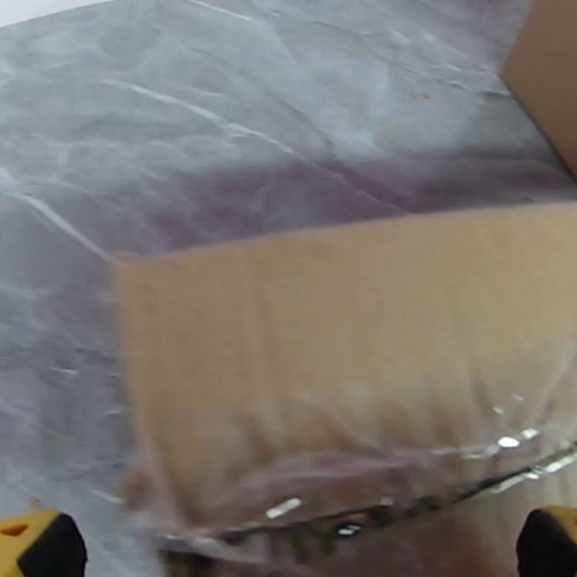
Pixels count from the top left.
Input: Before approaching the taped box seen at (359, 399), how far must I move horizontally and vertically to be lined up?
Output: right: 10 millimetres, up: 10 millimetres
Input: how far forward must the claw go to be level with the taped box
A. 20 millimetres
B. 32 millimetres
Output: B.
